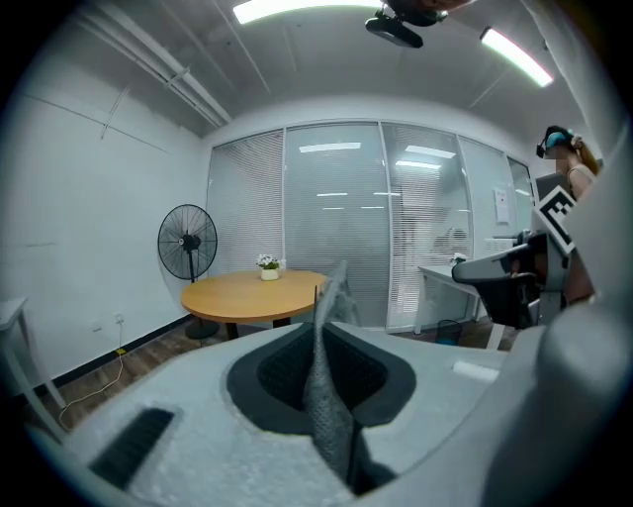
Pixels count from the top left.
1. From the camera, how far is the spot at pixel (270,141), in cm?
The spot at pixel (270,141) sits about 150.2 centimeters away.
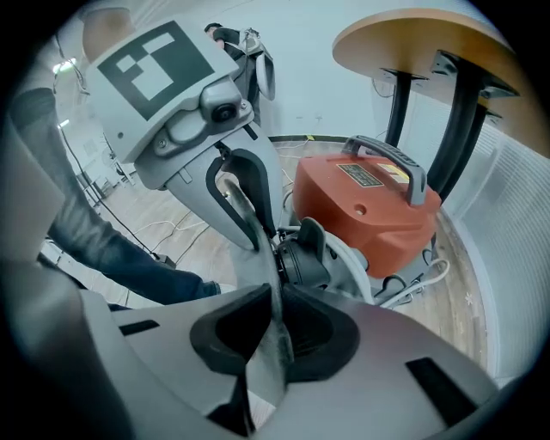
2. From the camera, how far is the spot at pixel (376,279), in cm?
The spot at pixel (376,279) sits about 13.0 centimeters away.
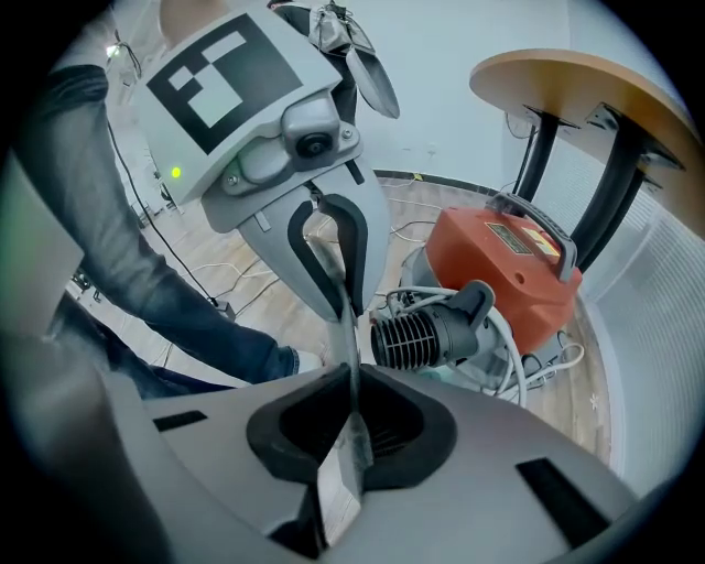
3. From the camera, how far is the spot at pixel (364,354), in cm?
The spot at pixel (364,354) sits about 52.1 centimeters away.
